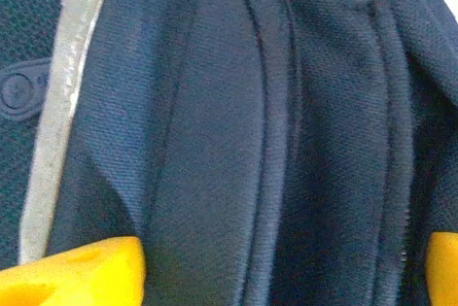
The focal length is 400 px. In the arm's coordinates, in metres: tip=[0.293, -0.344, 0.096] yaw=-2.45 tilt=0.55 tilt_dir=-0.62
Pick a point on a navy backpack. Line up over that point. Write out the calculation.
Navy backpack: at (251, 116)
Spot straight below the gripper: (277, 255)
Offset right in the picture ≈ -0.004 m
Offset up in the picture ≈ 0.032 m
Picture right, in the arm's axes = (cos(yaw), sin(yaw)) = (cos(-2.45), sin(-2.45)) = (-0.770, -0.638)
Picture up, in the arm's axes = (-sin(yaw), cos(yaw)) = (0.638, -0.770)
Move = offset right * picture right + offset up * picture up = -0.004 * (-0.770, -0.638) + 0.032 * (0.638, -0.770) = (0.023, -0.022) m
Goal = tip + move = (0.293, -0.344) + (0.023, -0.022) = (0.316, -0.366) m
Length of the move = sqrt(0.023^2 + (-0.022)^2) = 0.032 m
Lined up to begin with (within 0.02 m)? 0.032 >= 0.02, so no
